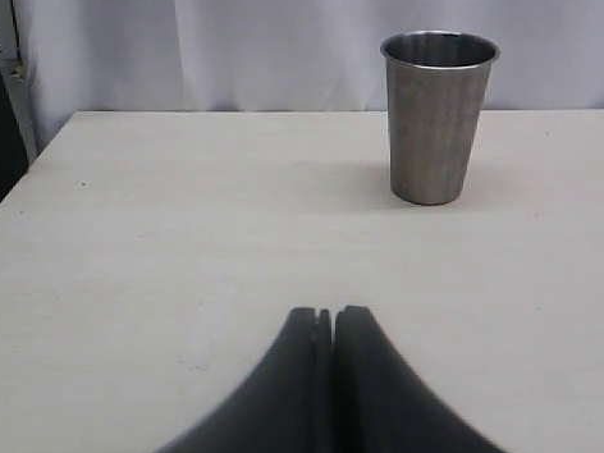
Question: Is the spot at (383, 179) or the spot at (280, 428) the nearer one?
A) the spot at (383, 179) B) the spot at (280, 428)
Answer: B) the spot at (280, 428)

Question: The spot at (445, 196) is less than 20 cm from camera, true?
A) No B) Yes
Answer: A) No

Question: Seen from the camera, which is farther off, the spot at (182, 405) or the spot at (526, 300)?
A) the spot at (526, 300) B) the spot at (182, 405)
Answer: A) the spot at (526, 300)

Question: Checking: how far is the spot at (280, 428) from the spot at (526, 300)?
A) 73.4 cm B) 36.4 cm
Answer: B) 36.4 cm

